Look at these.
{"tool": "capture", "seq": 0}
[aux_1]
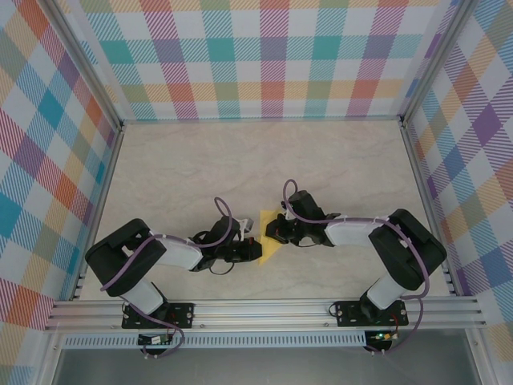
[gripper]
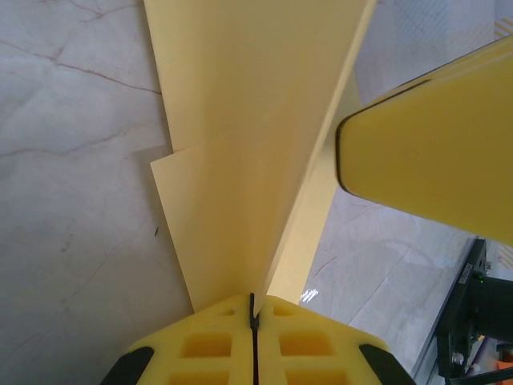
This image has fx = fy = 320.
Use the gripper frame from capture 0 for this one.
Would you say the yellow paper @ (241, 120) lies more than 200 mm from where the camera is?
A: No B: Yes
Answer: A
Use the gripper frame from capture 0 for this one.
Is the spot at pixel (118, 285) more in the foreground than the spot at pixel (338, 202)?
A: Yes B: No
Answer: A
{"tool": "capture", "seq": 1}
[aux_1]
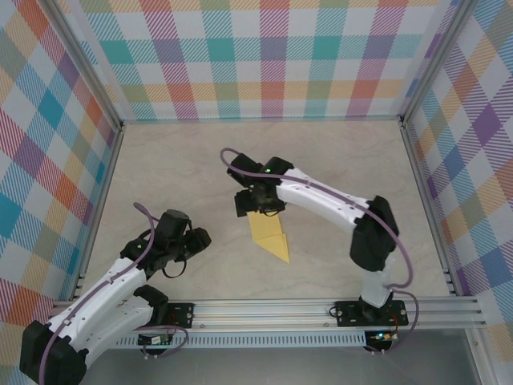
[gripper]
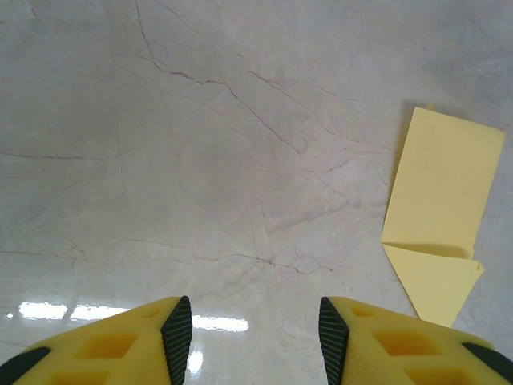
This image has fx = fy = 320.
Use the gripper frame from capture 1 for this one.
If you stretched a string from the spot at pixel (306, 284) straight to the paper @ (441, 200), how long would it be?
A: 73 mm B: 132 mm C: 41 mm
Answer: B
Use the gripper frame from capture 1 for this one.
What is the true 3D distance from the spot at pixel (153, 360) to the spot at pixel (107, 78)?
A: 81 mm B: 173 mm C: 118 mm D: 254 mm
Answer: C
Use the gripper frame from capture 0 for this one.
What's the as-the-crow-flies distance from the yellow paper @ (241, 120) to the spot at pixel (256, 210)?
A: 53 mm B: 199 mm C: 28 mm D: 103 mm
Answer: C
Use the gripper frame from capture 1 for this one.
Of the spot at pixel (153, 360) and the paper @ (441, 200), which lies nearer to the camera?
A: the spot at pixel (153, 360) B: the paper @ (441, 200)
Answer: A
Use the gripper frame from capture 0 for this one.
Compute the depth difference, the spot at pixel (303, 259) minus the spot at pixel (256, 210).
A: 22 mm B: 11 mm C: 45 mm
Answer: A
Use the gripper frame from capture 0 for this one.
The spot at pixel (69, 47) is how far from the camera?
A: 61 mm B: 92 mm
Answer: A
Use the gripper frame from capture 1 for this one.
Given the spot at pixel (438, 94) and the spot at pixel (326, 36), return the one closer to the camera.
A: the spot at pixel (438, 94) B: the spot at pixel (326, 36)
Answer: B
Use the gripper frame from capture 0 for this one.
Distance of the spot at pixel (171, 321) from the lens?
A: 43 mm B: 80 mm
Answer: B
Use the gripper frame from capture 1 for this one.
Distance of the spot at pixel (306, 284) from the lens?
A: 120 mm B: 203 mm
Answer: B
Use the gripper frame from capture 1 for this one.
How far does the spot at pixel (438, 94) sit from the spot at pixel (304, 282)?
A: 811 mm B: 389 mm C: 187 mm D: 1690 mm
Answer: C
